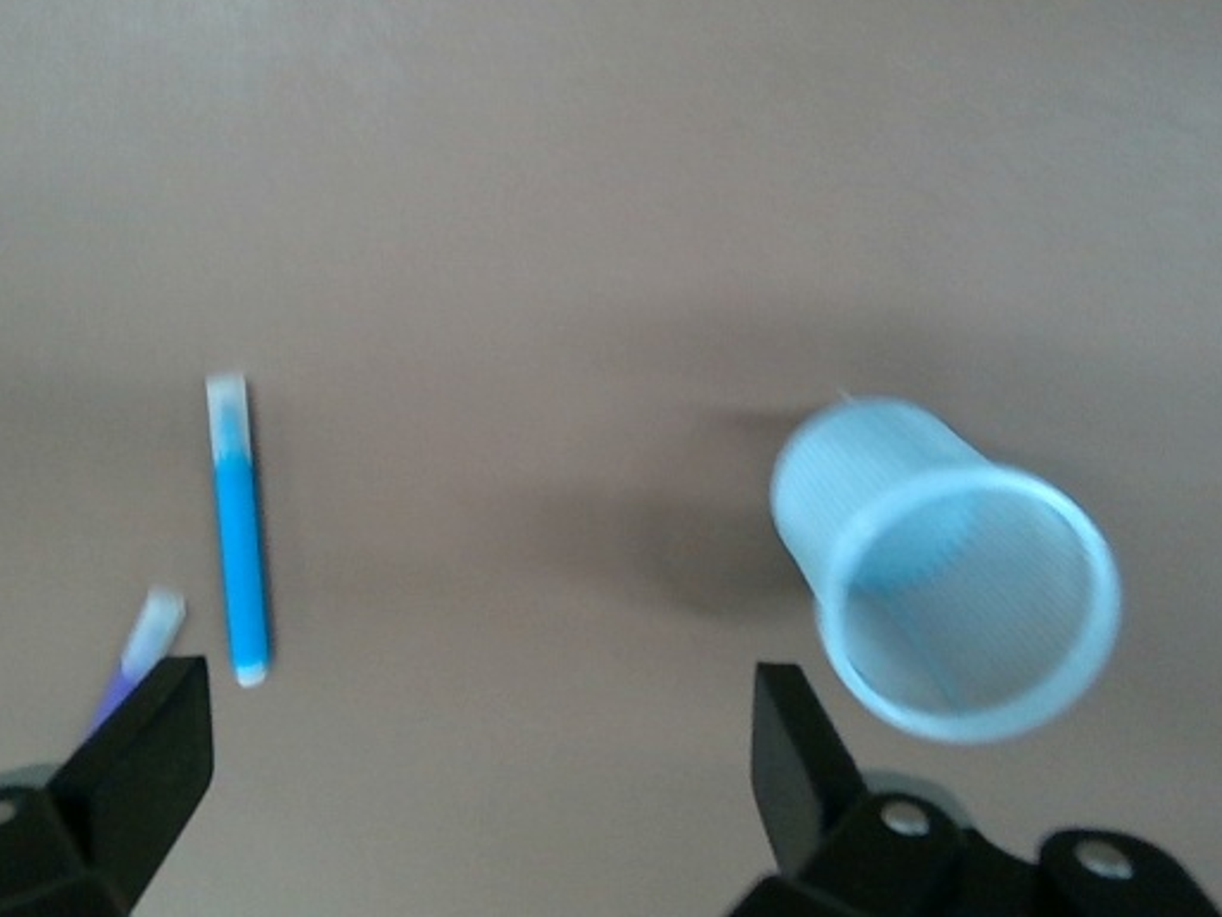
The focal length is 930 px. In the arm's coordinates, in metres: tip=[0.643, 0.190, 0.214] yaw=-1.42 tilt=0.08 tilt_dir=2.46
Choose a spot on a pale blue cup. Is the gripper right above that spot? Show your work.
Pale blue cup: pixel (963, 582)
Where the gripper would land: (553, 406)
Error right in the picture ≈ 0.161 m
Error up in the picture ≈ -0.067 m
Picture right, in the arm's axes = (cos(yaw), sin(yaw)) = (cos(-1.42), sin(-1.42)) = (0.150, -0.989)
Picture up, in the arm's axes = (-sin(yaw), cos(yaw)) = (0.989, 0.150)
Move = error right · picture right + error up · picture up = 0.161 · (0.150, -0.989) + (-0.067) · (0.989, 0.150) = (-0.042, -0.169) m
Target = tip + move = (0.643, 0.190) + (-0.042, -0.169) = (0.601, 0.021) m
Length of the move = √((-0.042)² + (-0.169)²) = 0.174 m
Lined up (within 0.02 m)? 0.174 ≥ 0.02, so no
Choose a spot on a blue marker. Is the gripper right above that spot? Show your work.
Blue marker: pixel (227, 387)
Where the gripper would land: (553, 406)
Error right in the picture ≈ -0.133 m
Error up in the picture ≈ 0.009 m
Picture right, in the arm's axes = (cos(yaw), sin(yaw)) = (cos(-1.42), sin(-1.42)) = (0.150, -0.989)
Picture up, in the arm's axes = (-sin(yaw), cos(yaw)) = (0.989, 0.150)
Move = error right · picture right + error up · picture up = -0.133 · (0.150, -0.989) + 0.009 · (0.989, 0.150) = (-0.011, 0.133) m
Target = tip + move = (0.643, 0.190) + (-0.011, 0.133) = (0.632, 0.323) m
Length of the move = √((-0.011)² + 0.133²) = 0.133 m
Lined up (within 0.02 m)? 0.133 ≥ 0.02, so no
